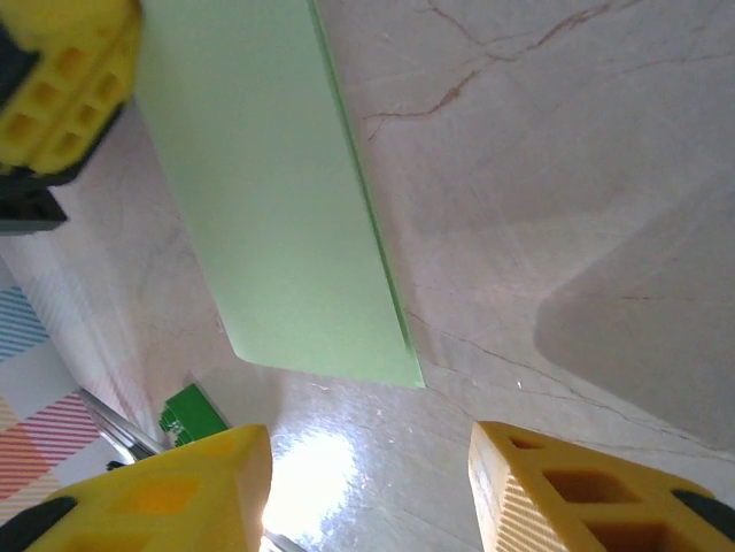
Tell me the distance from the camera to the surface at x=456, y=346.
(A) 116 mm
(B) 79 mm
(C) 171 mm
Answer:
A
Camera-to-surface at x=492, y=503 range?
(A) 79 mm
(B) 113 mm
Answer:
A
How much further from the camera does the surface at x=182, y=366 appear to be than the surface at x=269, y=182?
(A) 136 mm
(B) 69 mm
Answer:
A
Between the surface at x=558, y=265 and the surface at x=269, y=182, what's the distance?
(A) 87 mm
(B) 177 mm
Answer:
A
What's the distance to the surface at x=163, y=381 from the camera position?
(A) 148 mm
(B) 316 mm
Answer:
B
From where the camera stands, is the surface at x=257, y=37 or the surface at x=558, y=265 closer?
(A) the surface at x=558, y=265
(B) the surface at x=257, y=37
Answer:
A
